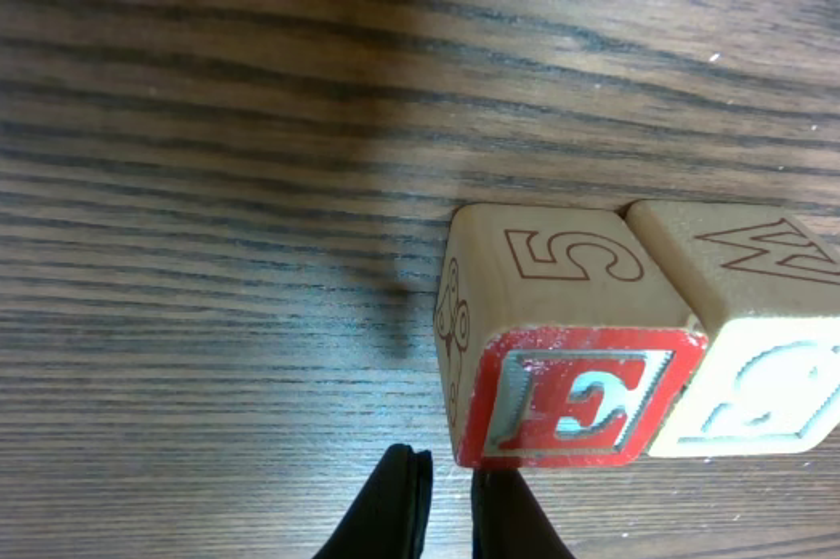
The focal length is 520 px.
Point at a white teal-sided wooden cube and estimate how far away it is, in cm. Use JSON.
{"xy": [811, 330], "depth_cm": 6.8}
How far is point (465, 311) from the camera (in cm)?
7.5
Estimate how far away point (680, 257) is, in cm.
7.6
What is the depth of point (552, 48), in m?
0.072
